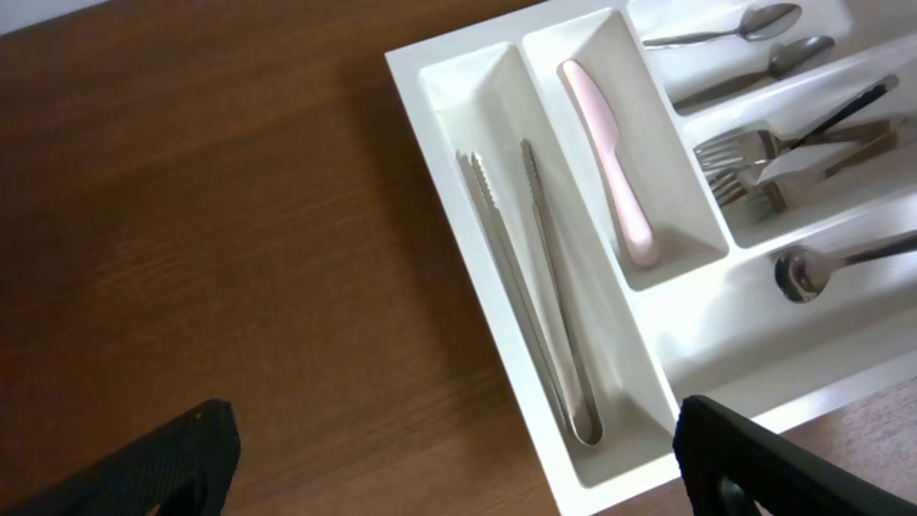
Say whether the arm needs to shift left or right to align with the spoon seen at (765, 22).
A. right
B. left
A
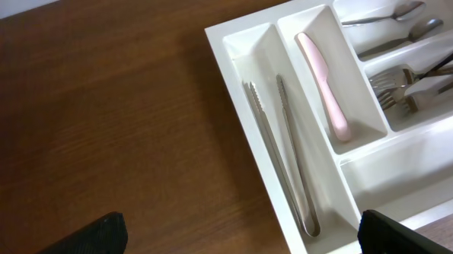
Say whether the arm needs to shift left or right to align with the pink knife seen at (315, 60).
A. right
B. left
A
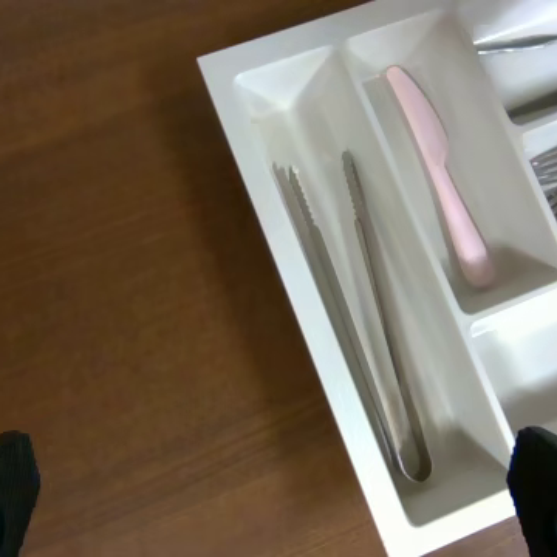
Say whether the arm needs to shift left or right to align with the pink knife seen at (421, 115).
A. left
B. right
B
